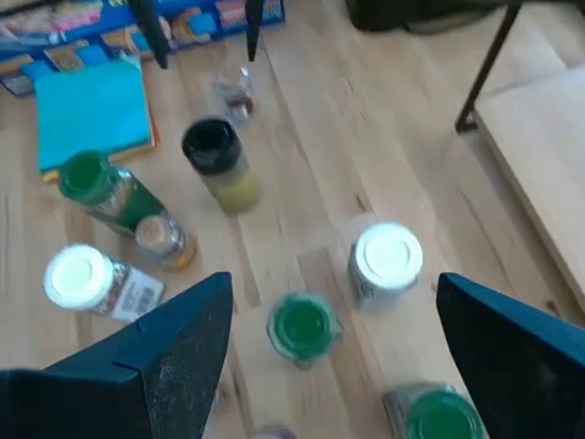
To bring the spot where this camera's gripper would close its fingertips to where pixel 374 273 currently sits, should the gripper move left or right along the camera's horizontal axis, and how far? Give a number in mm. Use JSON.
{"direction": "right", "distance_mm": 42}

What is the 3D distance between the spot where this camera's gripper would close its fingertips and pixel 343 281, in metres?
0.27

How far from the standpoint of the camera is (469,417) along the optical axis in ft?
0.74

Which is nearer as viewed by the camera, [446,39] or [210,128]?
[210,128]

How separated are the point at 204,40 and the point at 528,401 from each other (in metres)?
0.51

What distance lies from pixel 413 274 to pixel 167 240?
0.21 m

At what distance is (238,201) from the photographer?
37.9 centimetres

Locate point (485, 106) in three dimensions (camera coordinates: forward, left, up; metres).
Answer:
(0.368, -0.183, 0.107)

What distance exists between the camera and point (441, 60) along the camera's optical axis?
1.466 feet

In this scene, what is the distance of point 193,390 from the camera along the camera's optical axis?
0.08 m

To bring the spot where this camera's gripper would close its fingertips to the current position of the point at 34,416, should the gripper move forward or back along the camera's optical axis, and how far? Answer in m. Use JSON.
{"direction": "back", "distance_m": 0.071}

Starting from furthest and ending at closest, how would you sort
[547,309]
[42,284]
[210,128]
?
[42,284], [547,309], [210,128]

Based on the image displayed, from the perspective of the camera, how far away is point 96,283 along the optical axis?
0.921 ft

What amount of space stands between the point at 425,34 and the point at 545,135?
0.20 meters

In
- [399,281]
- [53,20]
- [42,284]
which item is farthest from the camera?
[53,20]

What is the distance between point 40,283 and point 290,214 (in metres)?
0.26

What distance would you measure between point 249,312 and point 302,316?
12.2cm

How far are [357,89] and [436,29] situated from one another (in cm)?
12.6

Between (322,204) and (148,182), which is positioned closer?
(322,204)

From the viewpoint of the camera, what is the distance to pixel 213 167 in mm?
313

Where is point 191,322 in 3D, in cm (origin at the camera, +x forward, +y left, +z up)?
(7.6, 1.9, -2.0)

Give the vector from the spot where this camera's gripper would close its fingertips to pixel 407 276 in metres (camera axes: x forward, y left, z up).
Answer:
(0.149, -0.063, -0.018)

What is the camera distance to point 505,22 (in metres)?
0.29

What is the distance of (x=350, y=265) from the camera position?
1.091 feet

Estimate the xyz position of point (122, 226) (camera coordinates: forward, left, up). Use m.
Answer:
(0.353, 0.151, -0.006)

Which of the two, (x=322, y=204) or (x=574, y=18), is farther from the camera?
(x=574, y=18)

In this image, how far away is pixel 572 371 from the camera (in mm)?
59
